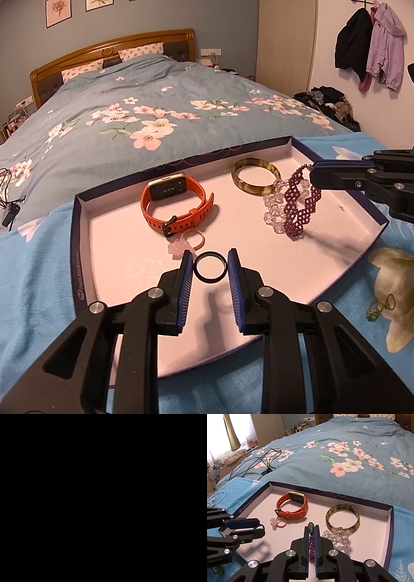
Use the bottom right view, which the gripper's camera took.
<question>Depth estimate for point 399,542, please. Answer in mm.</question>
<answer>Roughly 148 millimeters.</answer>
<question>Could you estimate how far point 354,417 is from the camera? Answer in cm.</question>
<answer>Roughly 144.4 centimeters.</answer>
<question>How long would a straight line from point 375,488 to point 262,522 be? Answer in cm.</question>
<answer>Roughly 34.8 centimeters.</answer>
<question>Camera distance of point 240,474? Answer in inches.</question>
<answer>Roughly 29.5 inches.</answer>
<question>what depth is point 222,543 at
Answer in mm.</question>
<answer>Roughly 112 millimeters.</answer>
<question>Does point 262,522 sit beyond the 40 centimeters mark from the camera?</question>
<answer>Nope.</answer>
